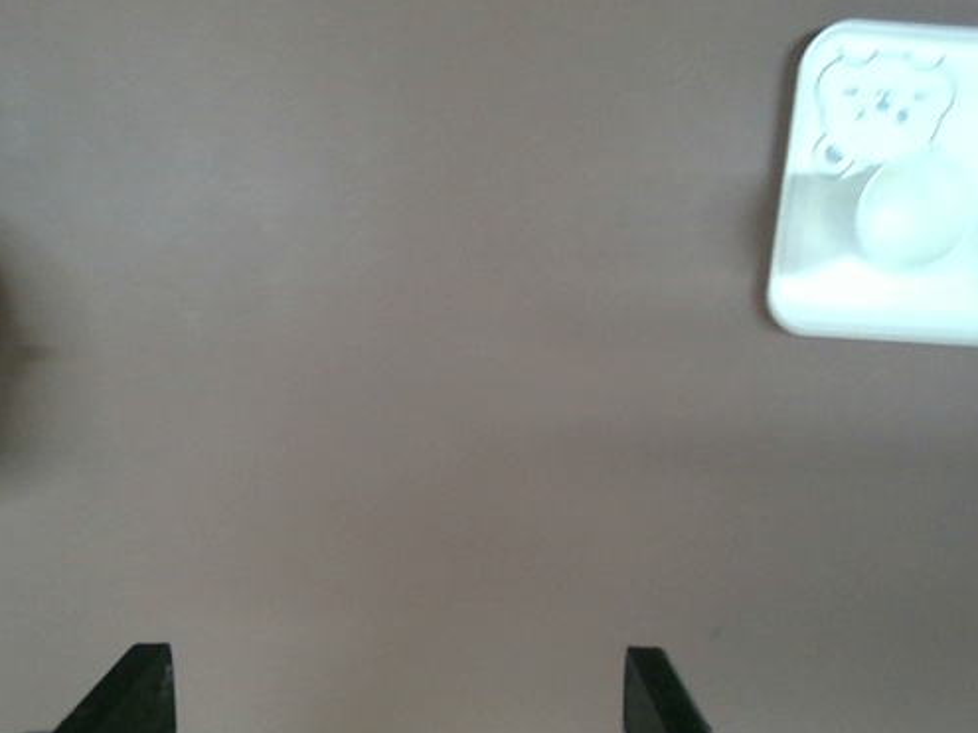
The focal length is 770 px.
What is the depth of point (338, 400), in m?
0.60
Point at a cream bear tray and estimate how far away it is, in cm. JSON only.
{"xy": [925, 202], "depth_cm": 50.9}
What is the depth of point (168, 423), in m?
0.60
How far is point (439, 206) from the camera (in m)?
0.57
